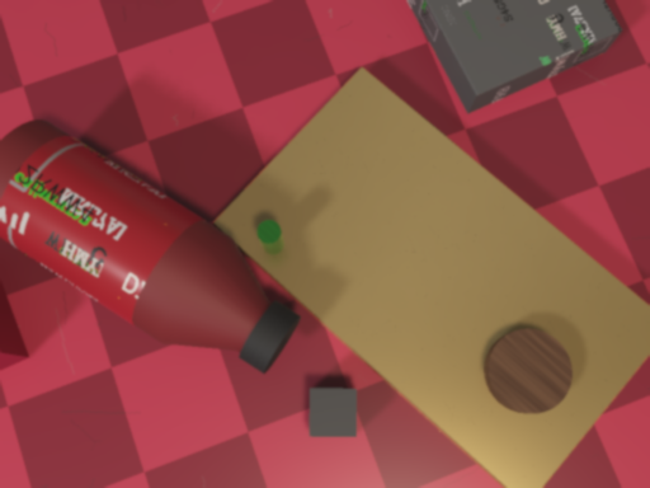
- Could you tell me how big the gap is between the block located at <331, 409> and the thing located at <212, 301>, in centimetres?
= 2.0
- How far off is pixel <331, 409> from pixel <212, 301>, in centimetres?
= 7.3
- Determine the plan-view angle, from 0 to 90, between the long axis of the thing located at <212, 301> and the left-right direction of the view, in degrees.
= 32
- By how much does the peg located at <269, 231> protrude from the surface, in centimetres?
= 2.5
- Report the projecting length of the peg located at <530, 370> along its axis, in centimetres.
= 1.0
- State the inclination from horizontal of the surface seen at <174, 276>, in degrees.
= 3
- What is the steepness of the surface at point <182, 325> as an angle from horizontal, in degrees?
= 50
